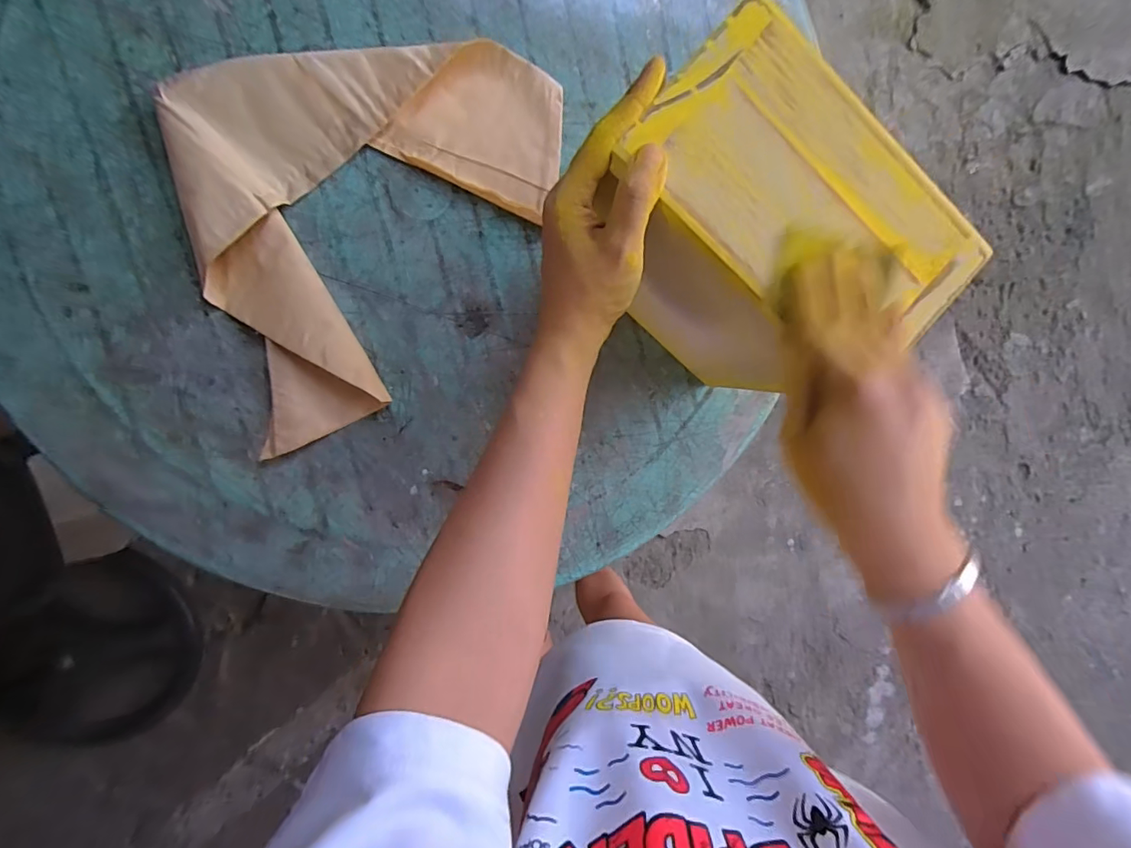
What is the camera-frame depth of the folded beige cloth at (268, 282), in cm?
48.5
